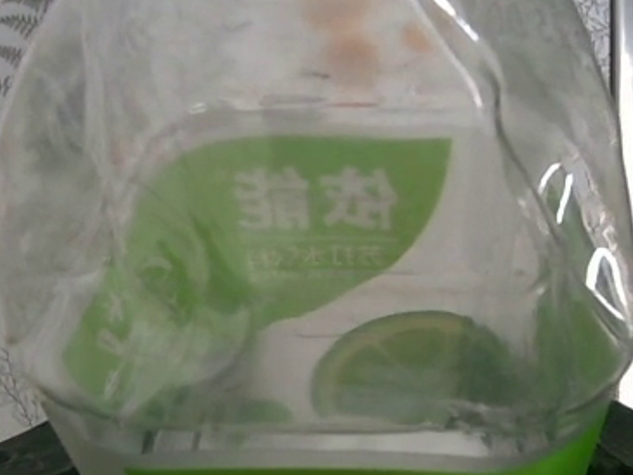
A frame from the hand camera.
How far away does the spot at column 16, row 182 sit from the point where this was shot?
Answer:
Roughly 38.0 centimetres
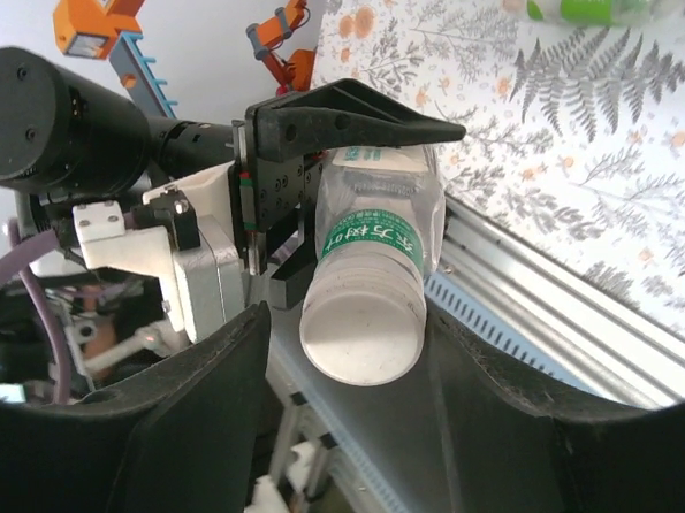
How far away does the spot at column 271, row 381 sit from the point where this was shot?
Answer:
Roughly 101.2 centimetres
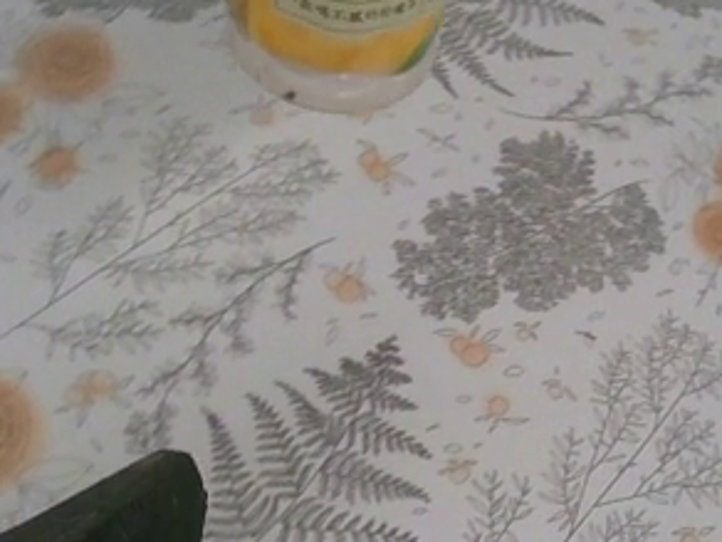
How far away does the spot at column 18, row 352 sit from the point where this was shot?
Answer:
Roughly 39.0 centimetres
